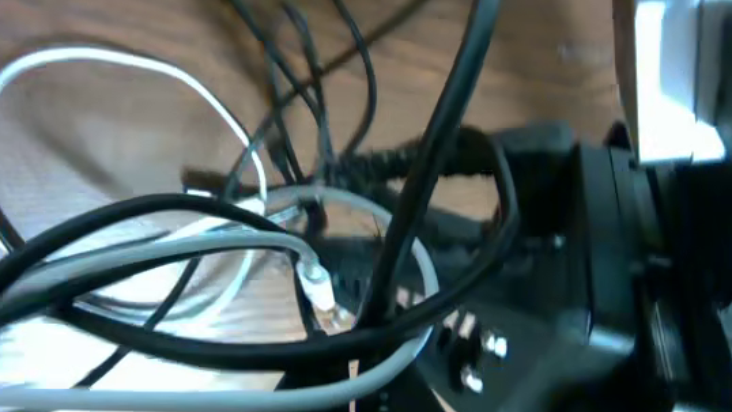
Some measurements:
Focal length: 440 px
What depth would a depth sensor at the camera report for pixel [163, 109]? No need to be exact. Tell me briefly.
Pixel [163, 109] sits 24 cm from the camera.
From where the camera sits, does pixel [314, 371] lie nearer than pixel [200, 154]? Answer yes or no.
Yes
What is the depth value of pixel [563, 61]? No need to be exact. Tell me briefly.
Measured from the camera, pixel [563, 61] is 41 cm away.
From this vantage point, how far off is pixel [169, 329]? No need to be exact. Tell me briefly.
In this image, the depth of pixel [169, 329] is roughly 26 cm.
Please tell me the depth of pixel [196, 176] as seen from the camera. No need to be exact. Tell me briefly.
Measured from the camera, pixel [196, 176] is 25 cm away.
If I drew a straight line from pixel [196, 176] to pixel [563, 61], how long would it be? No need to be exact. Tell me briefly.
The direct distance between pixel [196, 176] and pixel [563, 61] works out to 34 cm.
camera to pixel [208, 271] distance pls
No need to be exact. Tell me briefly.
Relative to the camera, pixel [208, 271] sits at a depth of 27 cm.
